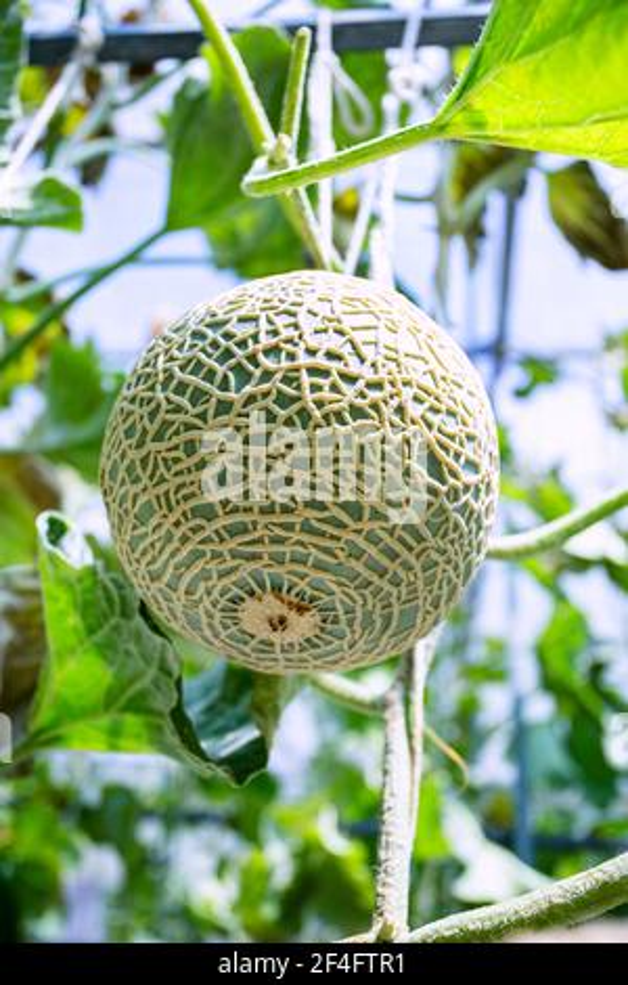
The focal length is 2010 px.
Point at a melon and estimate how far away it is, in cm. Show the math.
Position in the image: (289, 497)
Edges: (218, 652), (382, 288)
Span in pixels = √((382 − 218)² + (652 − 288)²) = 399 px
Actual span ≈ 13.8 cm
Distance = focal length × actual span ÷ span in pixels = 2010 × 13.8 ÷ 399 = 69.5 cm
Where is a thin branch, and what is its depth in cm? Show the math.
Position in the image: (400, 791)
Edges: (388, 939), (421, 640)
Span in pixels = √((421 − 388)² + (939 − 640)²) = 301 px
Actual span ≈ 11.2 cm
Distance = focal length × actual span ÷ span in pixels = 2010 × 11.2 ÷ 301 = 74.8 cm
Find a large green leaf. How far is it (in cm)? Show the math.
Position in the image: (135, 675)
Edges: (40, 575), (252, 774)
Span in pixels = √((252 − 40)² + (774 − 575)²) = 291 px
Actual span ≈ 12.5 cm
Distance = focal length × actual span ÷ span in pixels = 2010 × 12.5 ÷ 291 = 86.3 cm
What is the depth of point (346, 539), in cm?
67.9
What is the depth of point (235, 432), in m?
0.68
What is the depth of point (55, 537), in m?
0.85
